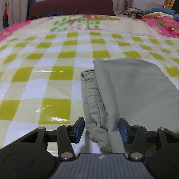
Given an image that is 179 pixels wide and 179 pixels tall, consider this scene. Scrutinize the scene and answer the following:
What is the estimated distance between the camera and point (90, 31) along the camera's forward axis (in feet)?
1.818

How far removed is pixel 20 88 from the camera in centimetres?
24.1

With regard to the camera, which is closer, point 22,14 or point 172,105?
point 172,105

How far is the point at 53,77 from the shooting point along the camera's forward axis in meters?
0.265

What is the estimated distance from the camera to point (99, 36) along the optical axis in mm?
506

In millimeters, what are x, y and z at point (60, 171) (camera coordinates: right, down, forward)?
(-15, 40, 47)

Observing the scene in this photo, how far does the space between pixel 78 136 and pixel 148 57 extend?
1.235ft

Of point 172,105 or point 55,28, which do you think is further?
point 55,28

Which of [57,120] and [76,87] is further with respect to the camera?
[76,87]

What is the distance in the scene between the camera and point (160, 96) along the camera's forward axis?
17.0 centimetres

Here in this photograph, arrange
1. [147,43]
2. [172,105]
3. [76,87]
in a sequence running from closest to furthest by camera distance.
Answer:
1. [172,105]
2. [76,87]
3. [147,43]

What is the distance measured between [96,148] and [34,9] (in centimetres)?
242.4

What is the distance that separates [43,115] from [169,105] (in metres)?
0.208

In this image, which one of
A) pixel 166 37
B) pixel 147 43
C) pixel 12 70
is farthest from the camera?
pixel 166 37

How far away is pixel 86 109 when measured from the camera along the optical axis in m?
0.169

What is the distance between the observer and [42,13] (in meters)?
1.708

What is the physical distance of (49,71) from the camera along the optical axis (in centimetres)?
28.2

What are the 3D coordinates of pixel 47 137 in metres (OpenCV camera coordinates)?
(-0.036, 0.040, 0.090)

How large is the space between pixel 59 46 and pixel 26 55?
132 millimetres

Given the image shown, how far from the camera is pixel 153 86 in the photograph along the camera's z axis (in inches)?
7.39

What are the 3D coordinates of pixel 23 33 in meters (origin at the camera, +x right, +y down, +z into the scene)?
(-0.445, -0.369, 0.626)

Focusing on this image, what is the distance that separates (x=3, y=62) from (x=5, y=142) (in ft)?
1.019

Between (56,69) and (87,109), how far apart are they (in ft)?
0.551
